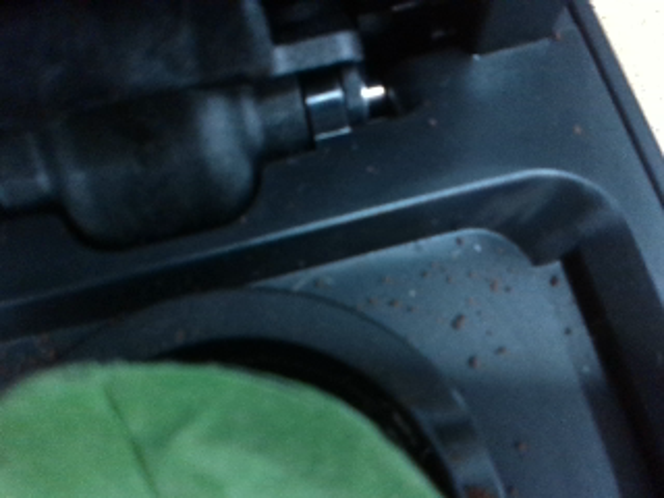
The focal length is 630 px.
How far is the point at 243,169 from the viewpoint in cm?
7.5

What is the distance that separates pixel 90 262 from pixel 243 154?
0.071ft

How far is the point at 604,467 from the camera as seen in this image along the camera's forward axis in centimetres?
7.3

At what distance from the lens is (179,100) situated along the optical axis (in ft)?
0.231

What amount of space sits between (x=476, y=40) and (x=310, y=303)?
0.127ft

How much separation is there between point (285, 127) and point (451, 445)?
0.135 feet

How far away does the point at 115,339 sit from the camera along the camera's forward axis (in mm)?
71

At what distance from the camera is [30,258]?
0.241 ft

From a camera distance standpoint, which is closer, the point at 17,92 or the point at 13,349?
the point at 17,92

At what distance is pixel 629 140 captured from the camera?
0.077 m

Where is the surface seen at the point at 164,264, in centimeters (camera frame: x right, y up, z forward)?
(-2.1, -0.2, 7.4)

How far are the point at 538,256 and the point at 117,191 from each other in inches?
2.04

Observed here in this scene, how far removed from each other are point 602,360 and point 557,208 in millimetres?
19

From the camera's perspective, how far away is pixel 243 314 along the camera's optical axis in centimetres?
7.2

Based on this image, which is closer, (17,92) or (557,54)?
(17,92)

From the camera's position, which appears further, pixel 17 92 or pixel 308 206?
pixel 308 206

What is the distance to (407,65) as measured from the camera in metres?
0.082

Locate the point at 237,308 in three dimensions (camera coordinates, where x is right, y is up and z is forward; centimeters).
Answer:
(-1.2, -0.7, 7.2)

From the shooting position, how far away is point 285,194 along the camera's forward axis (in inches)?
2.98

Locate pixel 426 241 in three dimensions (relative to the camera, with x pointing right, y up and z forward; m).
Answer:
(0.011, 0.001, 0.083)
